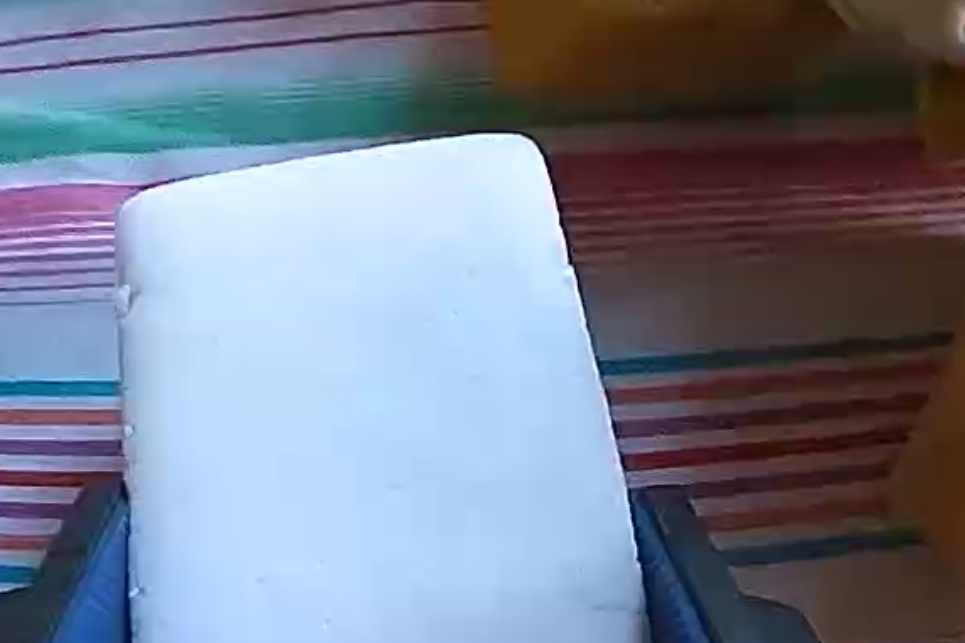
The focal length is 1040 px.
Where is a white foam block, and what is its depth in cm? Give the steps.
Location: (388, 613)
Edges: (132, 584), (626, 517)
Apparent size = sqrt((626 - 132)^2 + (584 - 517)^2) = 499 px
Real size: about 5.5 cm
Depth = focal length * real size / apparent size = 1040 * 5.5 / 499 = 11.5 cm
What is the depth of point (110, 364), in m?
0.16
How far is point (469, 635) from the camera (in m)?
0.10
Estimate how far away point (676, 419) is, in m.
0.14
